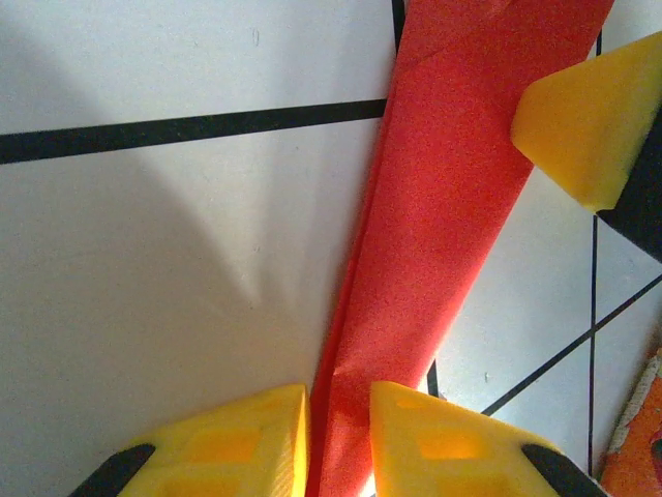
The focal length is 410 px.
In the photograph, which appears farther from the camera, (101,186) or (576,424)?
(576,424)

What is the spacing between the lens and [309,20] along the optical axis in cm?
8.0

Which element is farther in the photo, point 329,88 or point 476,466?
point 329,88

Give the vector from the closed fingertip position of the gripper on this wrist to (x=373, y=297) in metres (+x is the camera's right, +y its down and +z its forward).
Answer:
(0.009, -0.023, 0.003)

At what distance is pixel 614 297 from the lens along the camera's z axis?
0.18m

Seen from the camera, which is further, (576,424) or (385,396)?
(576,424)

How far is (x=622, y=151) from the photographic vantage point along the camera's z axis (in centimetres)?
7.5

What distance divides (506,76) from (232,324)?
0.09m

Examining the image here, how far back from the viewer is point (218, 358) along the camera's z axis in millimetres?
79

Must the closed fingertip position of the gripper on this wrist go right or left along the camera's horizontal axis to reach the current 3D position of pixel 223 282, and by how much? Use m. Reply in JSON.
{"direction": "left", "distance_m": 0.021}

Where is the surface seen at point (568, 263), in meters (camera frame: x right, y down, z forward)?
(0.091, 0.005, 0.154)

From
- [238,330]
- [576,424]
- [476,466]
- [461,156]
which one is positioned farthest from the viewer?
[576,424]

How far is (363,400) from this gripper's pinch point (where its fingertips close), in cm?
0.9

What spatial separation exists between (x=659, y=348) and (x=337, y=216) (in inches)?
9.20

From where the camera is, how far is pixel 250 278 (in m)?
0.08

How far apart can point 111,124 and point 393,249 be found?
6.3 cm

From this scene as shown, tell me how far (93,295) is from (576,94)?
0.333 feet

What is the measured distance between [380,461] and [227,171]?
0.06 m

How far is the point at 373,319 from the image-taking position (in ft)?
0.32

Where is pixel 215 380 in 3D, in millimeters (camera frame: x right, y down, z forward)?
(-22, 25, 80)

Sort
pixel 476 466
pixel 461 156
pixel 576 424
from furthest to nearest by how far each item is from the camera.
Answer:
pixel 576 424 → pixel 461 156 → pixel 476 466

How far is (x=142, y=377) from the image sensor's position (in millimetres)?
72

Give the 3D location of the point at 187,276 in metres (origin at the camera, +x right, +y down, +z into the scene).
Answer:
(-0.026, 0.005, 0.074)

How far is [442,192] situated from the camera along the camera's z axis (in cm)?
10.2

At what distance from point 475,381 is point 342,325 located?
0.201ft

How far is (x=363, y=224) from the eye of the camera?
0.308ft

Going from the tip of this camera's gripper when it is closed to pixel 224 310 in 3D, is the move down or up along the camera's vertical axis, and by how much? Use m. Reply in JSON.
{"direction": "up", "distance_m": 0.023}
